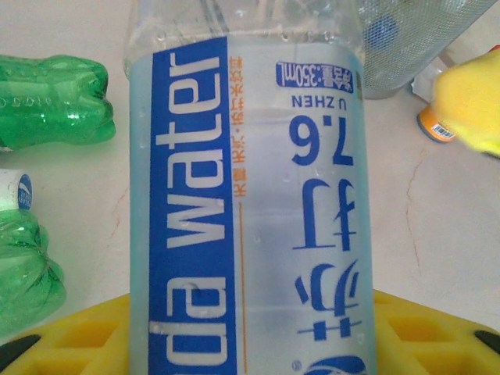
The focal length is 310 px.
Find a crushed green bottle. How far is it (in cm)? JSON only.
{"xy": [32, 288], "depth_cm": 13.9}
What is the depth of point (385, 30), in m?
0.304
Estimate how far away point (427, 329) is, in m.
0.070
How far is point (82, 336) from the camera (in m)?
0.071
